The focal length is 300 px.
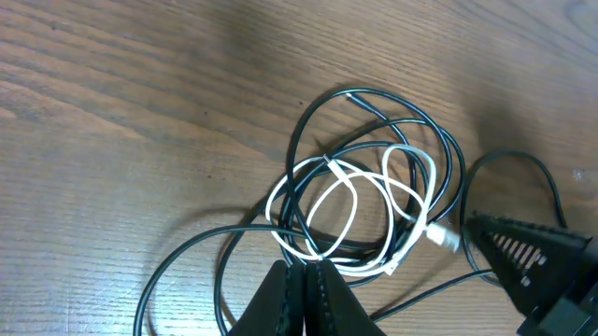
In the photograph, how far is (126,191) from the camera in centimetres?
20.4

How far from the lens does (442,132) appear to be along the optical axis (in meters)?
0.301

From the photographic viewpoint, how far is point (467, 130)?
0.318m

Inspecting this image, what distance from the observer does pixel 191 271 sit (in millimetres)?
215

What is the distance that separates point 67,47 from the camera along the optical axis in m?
0.198

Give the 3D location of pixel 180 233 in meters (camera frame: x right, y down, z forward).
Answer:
(-0.086, 0.046, 0.214)

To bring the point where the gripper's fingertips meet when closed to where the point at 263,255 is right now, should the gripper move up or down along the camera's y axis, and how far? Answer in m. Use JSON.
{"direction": "down", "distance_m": 0.033}

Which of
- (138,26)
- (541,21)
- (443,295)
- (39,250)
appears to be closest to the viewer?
(39,250)

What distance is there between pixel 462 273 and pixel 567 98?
0.907ft

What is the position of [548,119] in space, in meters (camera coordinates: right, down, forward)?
(0.300, -0.061, 0.366)

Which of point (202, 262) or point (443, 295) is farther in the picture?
point (443, 295)

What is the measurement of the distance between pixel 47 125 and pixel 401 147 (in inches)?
10.54

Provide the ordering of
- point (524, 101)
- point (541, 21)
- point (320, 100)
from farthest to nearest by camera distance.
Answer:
1. point (541, 21)
2. point (524, 101)
3. point (320, 100)

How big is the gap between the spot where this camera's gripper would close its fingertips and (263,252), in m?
0.145

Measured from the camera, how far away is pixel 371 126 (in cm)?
27.5

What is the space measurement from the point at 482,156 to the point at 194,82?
0.295 meters

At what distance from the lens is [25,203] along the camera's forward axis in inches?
7.28

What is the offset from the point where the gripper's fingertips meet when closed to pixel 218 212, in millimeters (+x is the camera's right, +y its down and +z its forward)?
(-61, -1, 129)

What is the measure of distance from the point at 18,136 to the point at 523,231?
13.82 inches

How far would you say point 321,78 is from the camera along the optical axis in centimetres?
26.2

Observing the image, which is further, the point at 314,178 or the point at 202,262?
the point at 314,178

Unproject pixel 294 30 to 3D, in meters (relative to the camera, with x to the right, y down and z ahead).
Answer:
(-0.006, -0.117, 0.256)

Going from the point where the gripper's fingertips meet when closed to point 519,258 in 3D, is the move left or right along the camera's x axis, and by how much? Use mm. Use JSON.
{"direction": "right", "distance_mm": 167}

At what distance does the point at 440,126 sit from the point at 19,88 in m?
0.337

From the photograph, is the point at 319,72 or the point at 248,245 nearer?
the point at 248,245

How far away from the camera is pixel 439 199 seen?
0.294 m

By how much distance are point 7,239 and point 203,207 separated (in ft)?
0.373
